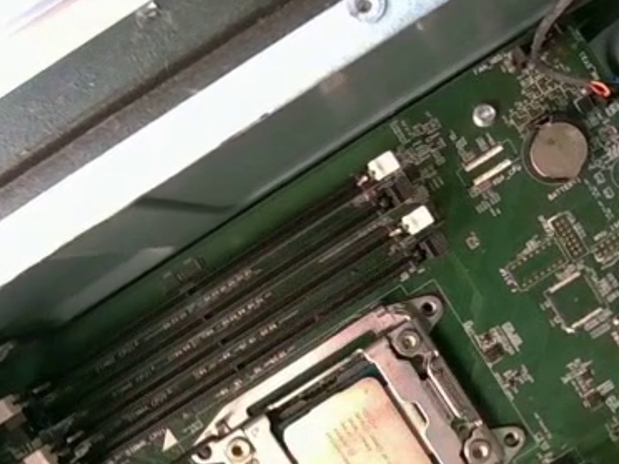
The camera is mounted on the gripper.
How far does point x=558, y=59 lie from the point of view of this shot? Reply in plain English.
It's 22 centimeters away.
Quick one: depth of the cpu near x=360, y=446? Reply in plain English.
It's 22 centimeters away.
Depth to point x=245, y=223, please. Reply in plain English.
23 centimeters or so.
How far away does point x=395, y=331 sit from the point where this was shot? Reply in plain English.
That's 22 centimeters.
